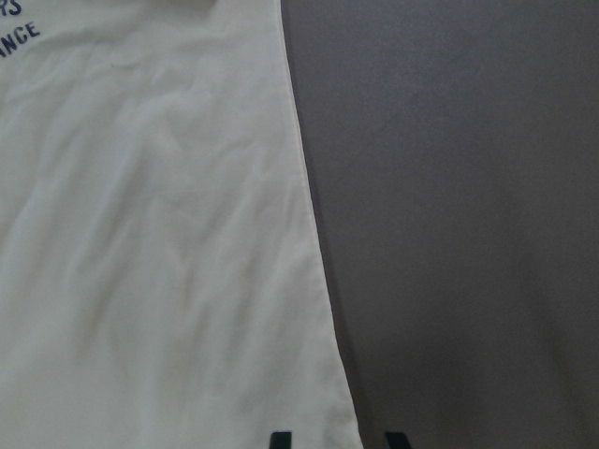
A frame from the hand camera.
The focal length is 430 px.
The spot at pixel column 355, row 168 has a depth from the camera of 7.9 in.
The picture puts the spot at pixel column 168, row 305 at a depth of 7.3 in.
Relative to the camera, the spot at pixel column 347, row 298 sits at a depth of 7.3 in.
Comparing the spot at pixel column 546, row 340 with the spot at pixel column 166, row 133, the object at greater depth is the spot at pixel column 166, row 133.
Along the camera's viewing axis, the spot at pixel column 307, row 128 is 8.1 in out.
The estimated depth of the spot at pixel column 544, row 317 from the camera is 7.0 in.
